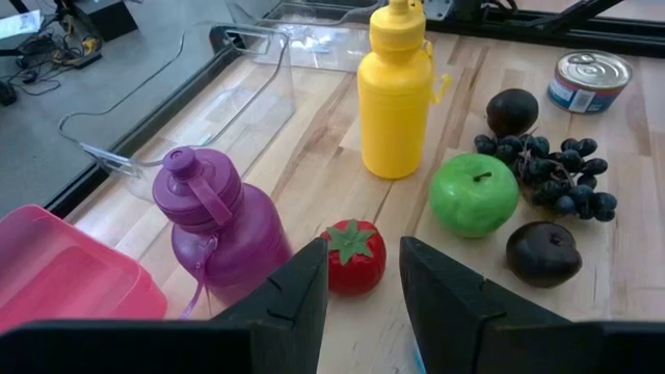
1. On which side of the gripper's jaws does the purple bottle appear in the photo, left or right?
Left
2. Horizontally in the frame, is the green apple to the right or left of the hand?
Right
3. The purple bottle is staying where it is; to get the green apple there, must it go farther from the camera or closer to it?
Closer
